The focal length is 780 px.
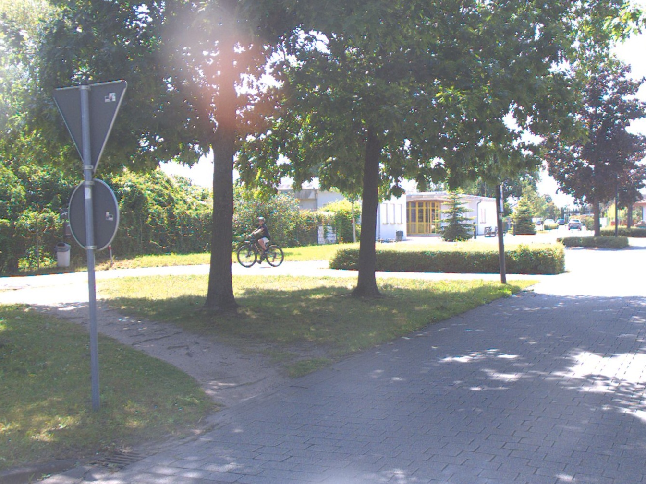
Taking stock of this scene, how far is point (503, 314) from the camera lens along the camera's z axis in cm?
1313

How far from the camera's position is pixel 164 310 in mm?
13723

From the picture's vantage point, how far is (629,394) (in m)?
6.98

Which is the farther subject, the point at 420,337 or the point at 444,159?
the point at 444,159

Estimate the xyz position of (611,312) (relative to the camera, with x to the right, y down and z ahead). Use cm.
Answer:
(483, 113, 1277)

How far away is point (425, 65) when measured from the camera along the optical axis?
1274 cm

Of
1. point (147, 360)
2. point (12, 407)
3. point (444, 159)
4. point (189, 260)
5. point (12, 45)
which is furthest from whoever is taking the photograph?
point (189, 260)

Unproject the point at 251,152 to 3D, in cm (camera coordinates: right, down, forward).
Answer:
(-157, -189, 1736)

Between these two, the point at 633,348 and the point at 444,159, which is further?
the point at 444,159

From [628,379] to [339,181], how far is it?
9.35 meters

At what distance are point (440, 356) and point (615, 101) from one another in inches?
1417

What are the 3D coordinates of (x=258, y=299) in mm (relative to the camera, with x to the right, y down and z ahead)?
(-1270, 1083, 15325)

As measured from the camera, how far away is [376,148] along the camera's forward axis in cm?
1572

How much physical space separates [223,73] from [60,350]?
512cm

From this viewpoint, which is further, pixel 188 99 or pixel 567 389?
pixel 188 99

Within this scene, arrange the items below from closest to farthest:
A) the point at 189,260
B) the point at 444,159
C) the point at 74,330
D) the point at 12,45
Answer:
the point at 12,45 < the point at 74,330 < the point at 444,159 < the point at 189,260

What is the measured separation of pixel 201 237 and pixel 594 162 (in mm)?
23263

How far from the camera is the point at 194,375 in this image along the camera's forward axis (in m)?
8.50

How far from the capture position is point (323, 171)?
17301mm

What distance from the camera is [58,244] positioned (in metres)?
26.1

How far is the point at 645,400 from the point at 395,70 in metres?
7.12

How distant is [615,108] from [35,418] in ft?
134

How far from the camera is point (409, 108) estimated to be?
11284 mm
